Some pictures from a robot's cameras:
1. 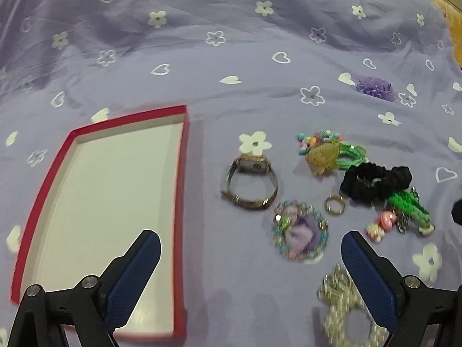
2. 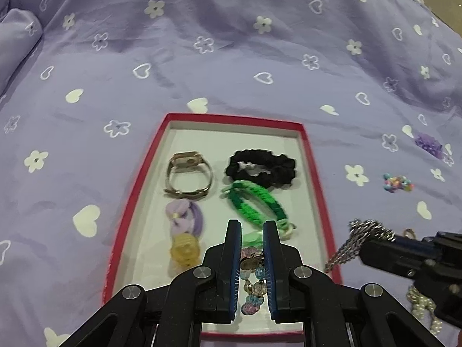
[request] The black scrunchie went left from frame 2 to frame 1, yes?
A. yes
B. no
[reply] B. no
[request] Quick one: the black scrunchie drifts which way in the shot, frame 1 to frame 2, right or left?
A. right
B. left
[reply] B. left
